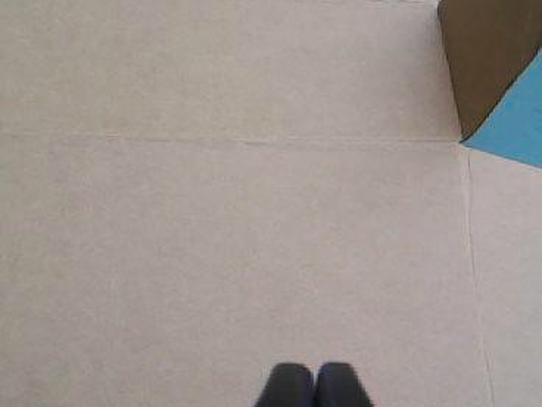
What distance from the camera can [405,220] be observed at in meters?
0.342

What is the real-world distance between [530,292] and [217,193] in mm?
152

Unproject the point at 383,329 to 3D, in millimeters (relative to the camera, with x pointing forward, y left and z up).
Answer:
(315, -49, -55)

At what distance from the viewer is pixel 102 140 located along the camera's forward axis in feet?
1.160

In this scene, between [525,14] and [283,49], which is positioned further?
[283,49]

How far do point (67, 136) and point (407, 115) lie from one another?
0.551ft

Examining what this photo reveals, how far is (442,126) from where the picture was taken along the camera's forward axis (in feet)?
1.208

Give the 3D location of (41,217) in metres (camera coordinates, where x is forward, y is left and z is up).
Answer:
(0.333, 0.102, -0.006)

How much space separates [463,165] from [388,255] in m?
0.065

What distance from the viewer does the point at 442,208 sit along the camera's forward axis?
34.6cm

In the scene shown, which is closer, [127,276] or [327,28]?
[127,276]

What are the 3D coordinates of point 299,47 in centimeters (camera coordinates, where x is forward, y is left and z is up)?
(38.7, -1.5, 8.2)

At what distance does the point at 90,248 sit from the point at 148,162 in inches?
1.97

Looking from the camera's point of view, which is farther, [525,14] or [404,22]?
[404,22]

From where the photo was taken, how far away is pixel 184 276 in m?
0.323

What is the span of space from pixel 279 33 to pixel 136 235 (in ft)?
0.451

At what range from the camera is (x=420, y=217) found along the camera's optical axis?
34.2 cm

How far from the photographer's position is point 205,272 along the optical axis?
1.064 ft

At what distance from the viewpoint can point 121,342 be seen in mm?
307

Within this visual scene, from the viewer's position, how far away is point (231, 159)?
35.3 cm

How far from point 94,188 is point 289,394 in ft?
0.835
